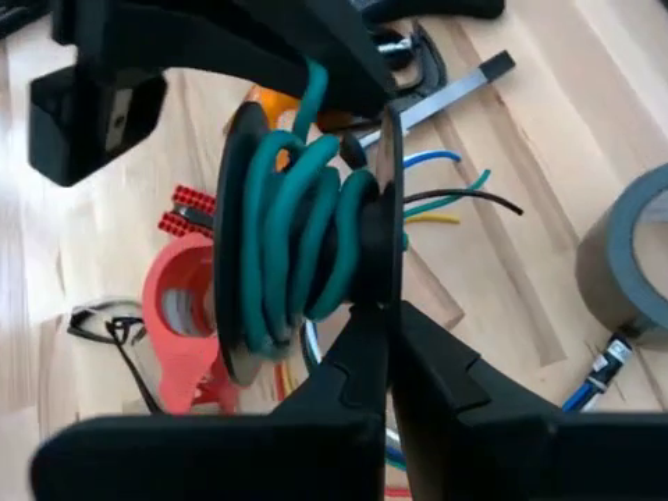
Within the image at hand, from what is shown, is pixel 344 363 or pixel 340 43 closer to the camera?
pixel 344 363

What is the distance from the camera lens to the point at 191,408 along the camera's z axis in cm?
31.8

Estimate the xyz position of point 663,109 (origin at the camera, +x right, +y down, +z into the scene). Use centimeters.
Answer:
(25.1, -10.7, 33.6)

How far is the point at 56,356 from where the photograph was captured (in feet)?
1.385

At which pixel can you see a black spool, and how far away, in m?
[377,253], 0.104 m

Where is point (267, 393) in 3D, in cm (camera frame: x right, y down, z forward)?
(-5.2, 11.3, 35.8)

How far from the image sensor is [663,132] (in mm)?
331

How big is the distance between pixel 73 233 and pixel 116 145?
33.3 centimetres

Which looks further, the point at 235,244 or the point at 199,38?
the point at 199,38

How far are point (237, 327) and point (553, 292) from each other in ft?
0.939

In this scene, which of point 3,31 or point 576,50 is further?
point 3,31

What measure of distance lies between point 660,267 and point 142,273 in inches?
16.58

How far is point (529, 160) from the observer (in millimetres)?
352

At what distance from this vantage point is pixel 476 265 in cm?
34.2

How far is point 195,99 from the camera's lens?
1.511ft

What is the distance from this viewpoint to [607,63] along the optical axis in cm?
35.7

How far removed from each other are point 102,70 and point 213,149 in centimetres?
31.7

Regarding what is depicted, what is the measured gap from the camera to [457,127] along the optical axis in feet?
1.234
